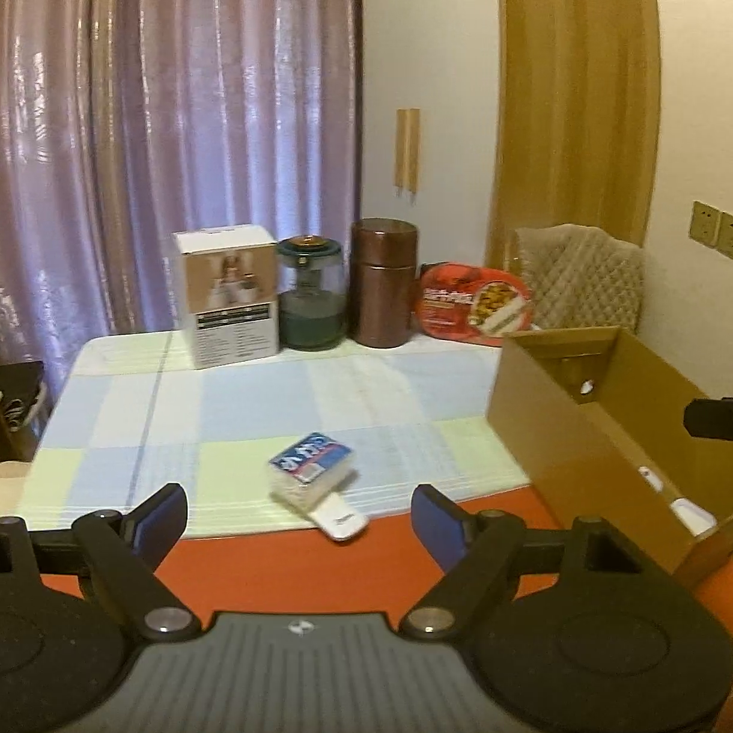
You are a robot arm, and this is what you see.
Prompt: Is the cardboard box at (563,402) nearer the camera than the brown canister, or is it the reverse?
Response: The cardboard box.

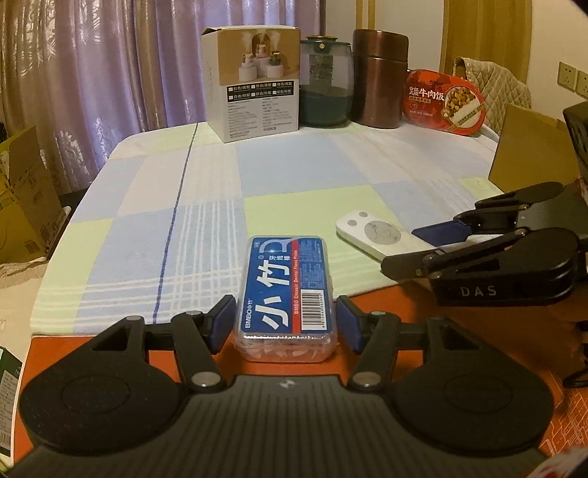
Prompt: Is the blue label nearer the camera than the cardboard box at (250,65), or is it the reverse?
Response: The blue label.

